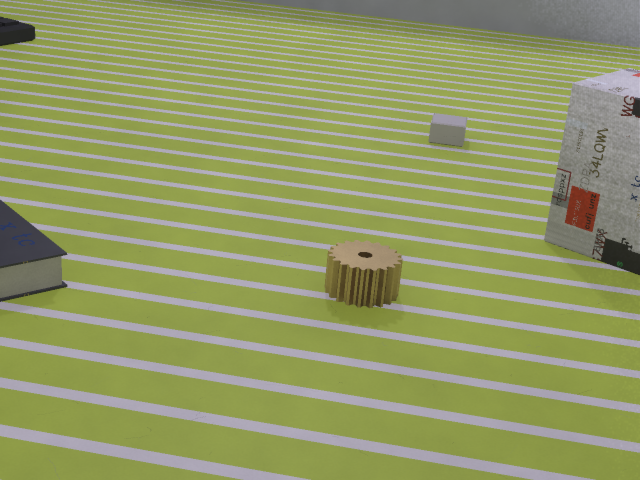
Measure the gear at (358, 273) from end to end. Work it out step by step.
True size ≈ 3.4 cm
Edge pixels: (326, 270), (399, 278)
Apparent size = √((399 − 326)² + (278 − 270)²) = 73 px
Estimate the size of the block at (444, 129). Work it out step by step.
True size ≈ 2.4 cm
Edge pixels: (430, 127), (464, 132)
Apparent size = √((464 − 430)² + (132 − 127)²) = 34 px
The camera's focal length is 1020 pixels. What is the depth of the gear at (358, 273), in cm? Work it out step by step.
Distance from the camera = focal length × true size / apparent size = 1020 × 3.4 / 73 = 47.5 cm
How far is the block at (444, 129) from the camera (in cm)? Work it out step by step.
Distance from the camera = focal length × true size / apparent size = 1020 × 2.4 / 34 = 72.0 cm
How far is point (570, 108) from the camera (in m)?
0.532
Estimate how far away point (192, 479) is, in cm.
33.7
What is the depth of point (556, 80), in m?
0.936
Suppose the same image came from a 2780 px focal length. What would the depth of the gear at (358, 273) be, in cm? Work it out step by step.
Distance from the camera = focal length × true size / apparent size = 2780 × 3.4 / 73 = 129.5 cm
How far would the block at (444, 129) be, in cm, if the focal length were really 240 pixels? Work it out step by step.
Distance from the camera = focal length × true size / apparent size = 240 × 2.4 / 34 = 16.9 cm
